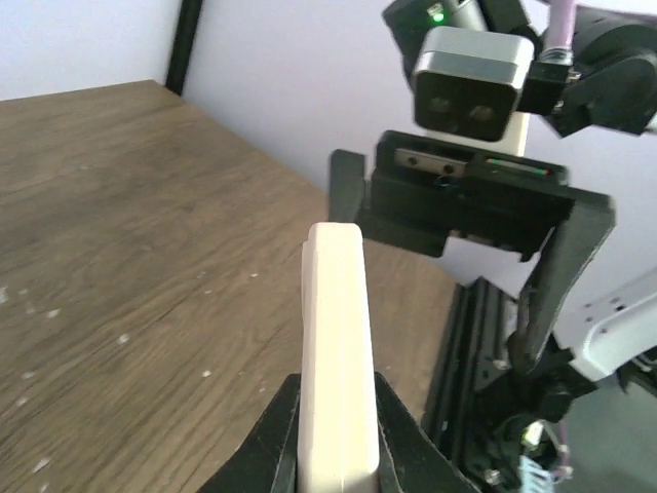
[request] Range to the spot at (x=440, y=60)? Use centimetres. Leave out the unit.
[reply] 15.6
[request] Which of the spot at (x=127, y=142) and the spot at (x=454, y=434) is at the front, depth-wise?
[reply] spot at (x=454, y=434)
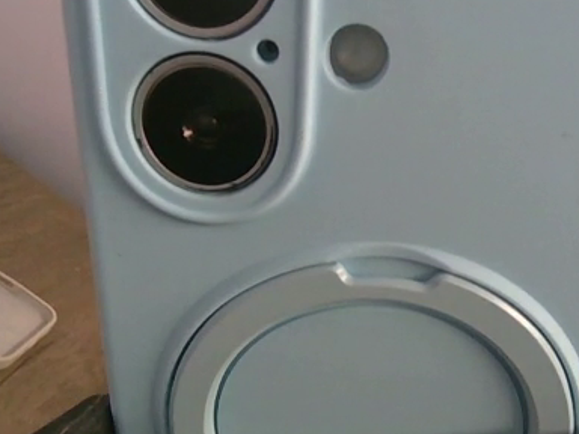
[request] Range to the spot at (x=365, y=321)? Use centimetres. Leave out the unit.
[reply] 7.2
[request] Which of the spot at (x=451, y=324) and the spot at (x=58, y=109) is at the front, depth-wise?
[reply] spot at (x=451, y=324)
